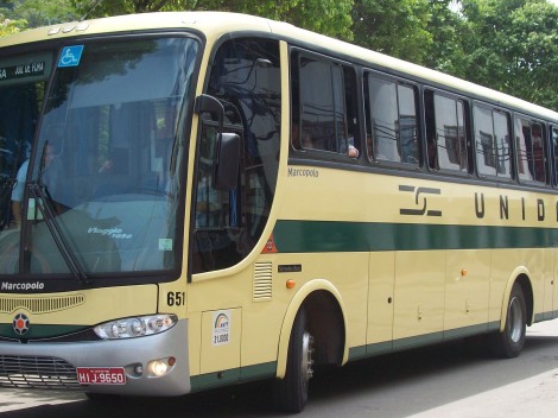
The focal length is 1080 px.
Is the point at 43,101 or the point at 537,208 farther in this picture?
the point at 537,208

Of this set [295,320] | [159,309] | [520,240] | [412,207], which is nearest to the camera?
[159,309]

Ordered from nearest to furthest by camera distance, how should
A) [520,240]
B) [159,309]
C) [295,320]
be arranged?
[159,309] → [295,320] → [520,240]

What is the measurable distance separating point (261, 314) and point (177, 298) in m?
1.18

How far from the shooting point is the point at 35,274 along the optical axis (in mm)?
8167

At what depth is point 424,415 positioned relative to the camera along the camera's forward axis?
9.81 meters

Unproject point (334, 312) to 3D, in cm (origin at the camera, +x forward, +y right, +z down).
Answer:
(1027, 53, 99)

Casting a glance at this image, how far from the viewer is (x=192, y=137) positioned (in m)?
8.19

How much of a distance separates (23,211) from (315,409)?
11.3 feet

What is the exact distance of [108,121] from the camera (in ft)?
27.0

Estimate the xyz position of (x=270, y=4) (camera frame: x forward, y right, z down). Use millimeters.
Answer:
(19395, -161, -3683)

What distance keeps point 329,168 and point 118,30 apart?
2.49 metres

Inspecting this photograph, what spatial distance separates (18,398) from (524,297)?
763 cm

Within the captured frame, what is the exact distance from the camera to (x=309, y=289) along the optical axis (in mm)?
9641

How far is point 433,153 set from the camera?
40.3ft

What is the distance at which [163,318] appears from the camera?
7909 mm

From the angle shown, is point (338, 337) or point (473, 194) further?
point (473, 194)

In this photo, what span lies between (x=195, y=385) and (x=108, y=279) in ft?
3.45

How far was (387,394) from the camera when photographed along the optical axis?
36.6 ft

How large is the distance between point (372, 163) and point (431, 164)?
1584mm

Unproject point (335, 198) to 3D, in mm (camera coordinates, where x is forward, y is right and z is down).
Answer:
(10114, 528, -94)

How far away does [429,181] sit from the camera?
12.1 metres

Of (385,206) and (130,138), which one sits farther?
(385,206)
